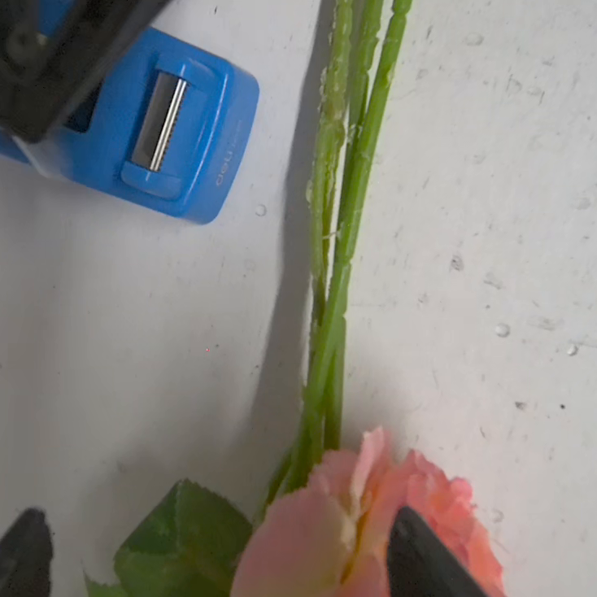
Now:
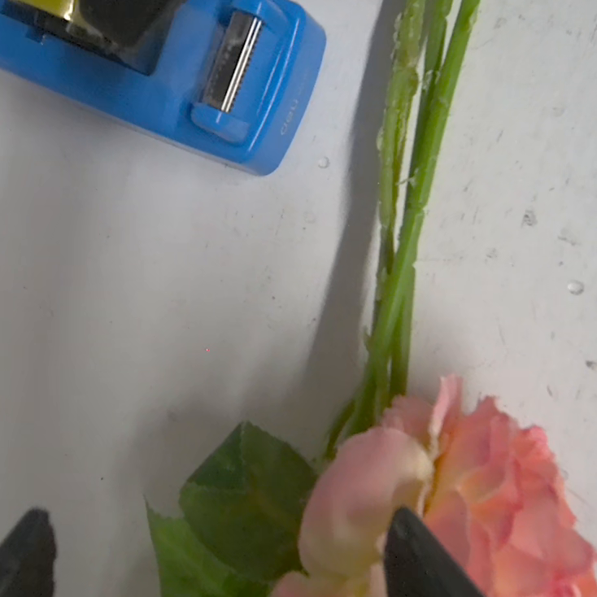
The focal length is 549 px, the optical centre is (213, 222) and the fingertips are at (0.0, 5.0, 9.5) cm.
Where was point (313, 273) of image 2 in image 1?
[255, 320]
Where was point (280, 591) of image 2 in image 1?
out of view
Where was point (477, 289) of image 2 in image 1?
[410, 333]
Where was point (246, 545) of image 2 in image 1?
out of view
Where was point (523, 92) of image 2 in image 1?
[446, 140]
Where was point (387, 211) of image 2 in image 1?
[318, 262]
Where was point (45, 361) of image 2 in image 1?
out of view
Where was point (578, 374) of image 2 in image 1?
[508, 415]
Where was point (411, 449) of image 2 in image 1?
[334, 510]
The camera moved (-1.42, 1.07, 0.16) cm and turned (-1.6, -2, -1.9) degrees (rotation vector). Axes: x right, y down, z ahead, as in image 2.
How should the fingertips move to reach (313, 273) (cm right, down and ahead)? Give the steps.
In image 1: (255, 320)
Lens distortion: small
With the camera's turn undone = (255, 320) rotated by (1.6, 2, 1.9) degrees = (271, 306)
Parallax in x = 271 − 313 = -42 px
Pixels from centre = 271 − 213 = 58 px
Depth = (focal length × move right − pixels from centre × move ahead) ÷ parallax = (549 × (-1.42) − 58 × 0.16) ÷ (-42) = (-779.58 − 9.28) ÷ (-42) = -788.86 ÷ (-42) = 18.8 cm
Right of the camera ≈ 3.5 cm
Down from the camera ≈ 1.6 cm
From the fingertips = (right, down, depth) − fingertips = (3.5, 1.6, 18.8) − (0.0, 5.0, 9.5) = (3.5, -3.4, 9.3) cm
If I closed now, would that point be between the fingertips? no
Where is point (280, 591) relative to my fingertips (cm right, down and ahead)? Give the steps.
In image 1: out of view, so can't triangulate
Estimated depth ≈ 12.9 cm
Right of the camera ≈ 1.6 cm
Down from the camera ≈ 8.1 cm
From the fingertips = (right, down, depth) − fingertips = (1.6, 8.1, 12.9) − (0.0, 5.0, 9.5) = (1.6, 3.1, 3.4) cm
If I closed now, would that point be between the fingertips? no
